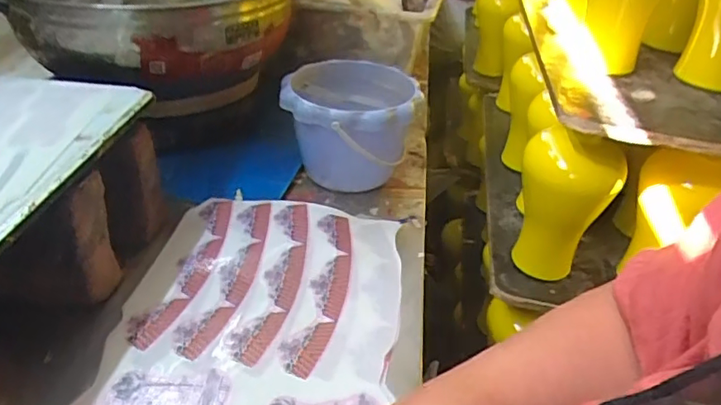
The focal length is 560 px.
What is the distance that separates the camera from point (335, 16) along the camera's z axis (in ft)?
2.83

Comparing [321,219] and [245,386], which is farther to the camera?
[321,219]

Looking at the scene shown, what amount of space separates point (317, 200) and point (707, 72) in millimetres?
454

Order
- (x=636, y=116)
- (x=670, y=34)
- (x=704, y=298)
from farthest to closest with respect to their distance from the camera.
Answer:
(x=670, y=34) > (x=636, y=116) > (x=704, y=298)

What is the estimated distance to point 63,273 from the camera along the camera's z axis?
464 millimetres

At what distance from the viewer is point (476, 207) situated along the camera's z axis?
141.7cm

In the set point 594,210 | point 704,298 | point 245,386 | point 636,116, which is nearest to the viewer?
point 704,298

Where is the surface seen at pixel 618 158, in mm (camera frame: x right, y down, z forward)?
(267, -46, 581)

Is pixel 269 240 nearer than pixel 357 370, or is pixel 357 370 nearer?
pixel 357 370

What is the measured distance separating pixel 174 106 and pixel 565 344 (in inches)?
19.63

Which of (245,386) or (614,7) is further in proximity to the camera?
(614,7)

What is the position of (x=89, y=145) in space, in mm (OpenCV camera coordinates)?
(-210, -45, 435)

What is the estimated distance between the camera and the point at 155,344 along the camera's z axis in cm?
45.0

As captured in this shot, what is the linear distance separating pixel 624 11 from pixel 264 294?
48.7 cm

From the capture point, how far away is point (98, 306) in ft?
1.51

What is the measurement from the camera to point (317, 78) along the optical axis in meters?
0.72

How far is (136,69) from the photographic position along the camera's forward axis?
55.1cm

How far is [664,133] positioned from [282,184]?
406 mm

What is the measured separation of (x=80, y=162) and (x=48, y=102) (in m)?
0.12

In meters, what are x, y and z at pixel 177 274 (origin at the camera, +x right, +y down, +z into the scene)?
(-0.171, 0.068, 0.524)

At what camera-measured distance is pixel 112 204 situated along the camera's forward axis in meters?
0.48

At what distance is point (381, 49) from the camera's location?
3.068 ft

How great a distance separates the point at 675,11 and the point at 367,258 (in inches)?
19.66
